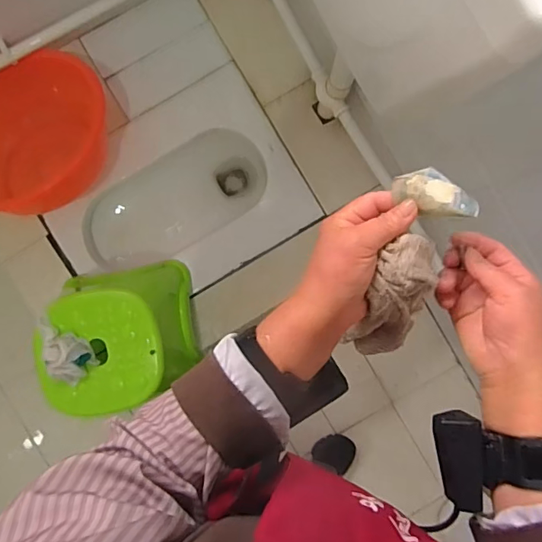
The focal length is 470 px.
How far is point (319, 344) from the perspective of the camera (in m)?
0.358

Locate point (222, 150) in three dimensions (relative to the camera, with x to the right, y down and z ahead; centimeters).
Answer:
(-12.5, -30.7, 119.2)

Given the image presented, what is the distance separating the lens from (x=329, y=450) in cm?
130.4

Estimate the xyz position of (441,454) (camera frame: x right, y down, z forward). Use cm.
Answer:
(13.5, 14.5, 37.0)

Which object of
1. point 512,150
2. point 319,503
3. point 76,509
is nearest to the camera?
point 76,509

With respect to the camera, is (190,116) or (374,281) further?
(190,116)

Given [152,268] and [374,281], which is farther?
[152,268]

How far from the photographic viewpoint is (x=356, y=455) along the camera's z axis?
135.2 cm

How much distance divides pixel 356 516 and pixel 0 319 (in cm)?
137.8

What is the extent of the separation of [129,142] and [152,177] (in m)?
0.098

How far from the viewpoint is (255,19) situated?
1111mm

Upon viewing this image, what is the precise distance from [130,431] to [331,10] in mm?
547

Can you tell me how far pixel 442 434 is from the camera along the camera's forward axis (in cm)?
36.5

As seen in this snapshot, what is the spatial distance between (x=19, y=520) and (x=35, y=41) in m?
1.082

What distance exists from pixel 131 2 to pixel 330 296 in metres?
1.085

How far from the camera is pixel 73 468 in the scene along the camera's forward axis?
0.970 ft

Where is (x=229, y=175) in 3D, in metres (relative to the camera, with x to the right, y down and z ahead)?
(-0.120, -0.273, 1.341)

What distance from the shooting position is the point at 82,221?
1132mm

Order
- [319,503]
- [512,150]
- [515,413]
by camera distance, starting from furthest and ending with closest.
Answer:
[512,150], [515,413], [319,503]

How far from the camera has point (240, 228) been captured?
1.183 meters

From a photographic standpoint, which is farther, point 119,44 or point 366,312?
point 119,44

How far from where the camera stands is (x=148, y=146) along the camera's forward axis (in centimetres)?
114.8

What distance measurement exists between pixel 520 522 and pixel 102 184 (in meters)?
1.066
